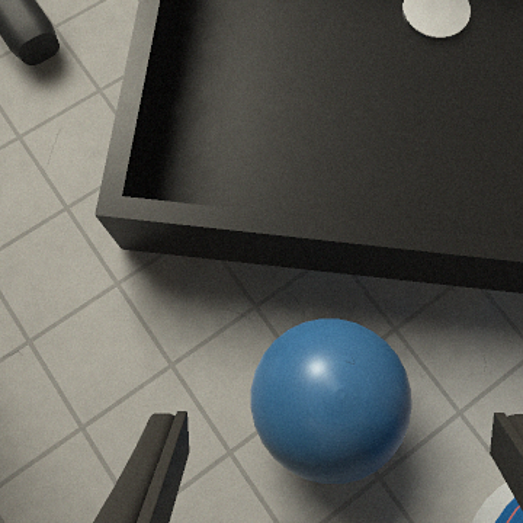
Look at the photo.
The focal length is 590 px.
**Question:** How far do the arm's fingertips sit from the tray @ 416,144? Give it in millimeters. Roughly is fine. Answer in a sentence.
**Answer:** The gap between the jaw tips and the tray @ 416,144 is about 114 millimeters.

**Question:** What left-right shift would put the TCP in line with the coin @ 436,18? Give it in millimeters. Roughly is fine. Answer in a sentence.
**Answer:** Relative to the jaws, the side-to-side position of the coin @ 436,18 is 42 millimeters right.

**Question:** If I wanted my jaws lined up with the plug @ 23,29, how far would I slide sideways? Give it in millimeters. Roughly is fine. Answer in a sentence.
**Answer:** The TCP must translate sideways to align with the plug @ 23,29, by 98 millimeters left.

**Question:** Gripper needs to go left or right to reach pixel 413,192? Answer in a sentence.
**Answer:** In the photo, pixel 413,192 is found to the right of the gripper.

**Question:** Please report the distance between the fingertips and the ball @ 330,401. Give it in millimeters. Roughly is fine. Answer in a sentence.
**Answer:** The straight-line distance between the gripper tips and the ball @ 330,401 is 17 millimeters.

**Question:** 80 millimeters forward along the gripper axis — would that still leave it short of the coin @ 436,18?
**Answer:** Yes.

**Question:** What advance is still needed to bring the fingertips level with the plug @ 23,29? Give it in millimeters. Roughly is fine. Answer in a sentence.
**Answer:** Ignoring sideways offset, the plug @ 23,29 is ahead of the fingertips along the gripper's axis by 100 millimeters.

